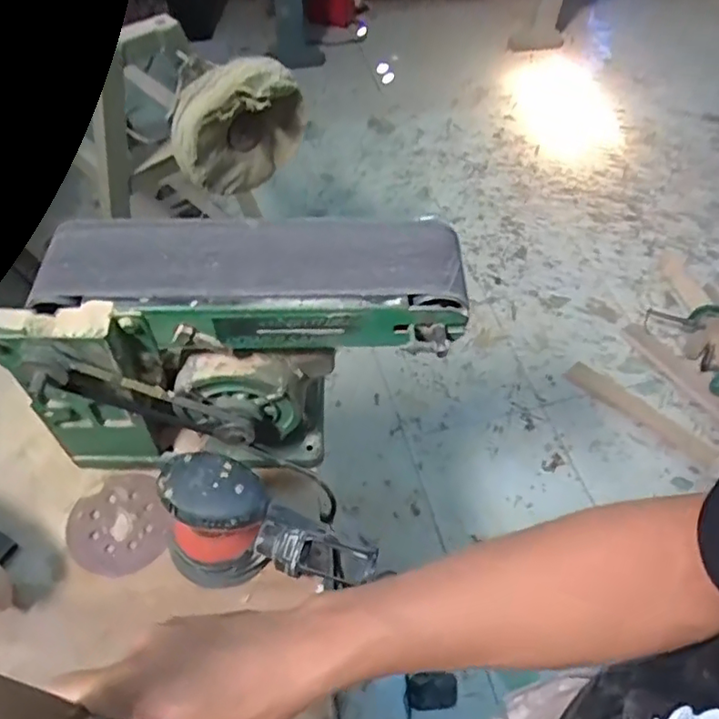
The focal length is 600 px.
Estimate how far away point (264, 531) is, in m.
0.566
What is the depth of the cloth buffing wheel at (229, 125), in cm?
109.2
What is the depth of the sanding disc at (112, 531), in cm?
68.5
